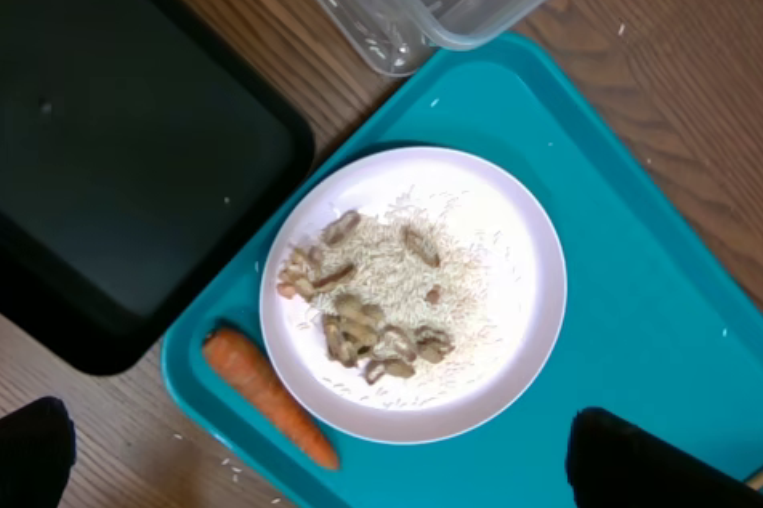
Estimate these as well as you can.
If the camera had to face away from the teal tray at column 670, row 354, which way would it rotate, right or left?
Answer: Left.
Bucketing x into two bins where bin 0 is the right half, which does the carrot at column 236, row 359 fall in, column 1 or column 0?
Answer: Column 1.
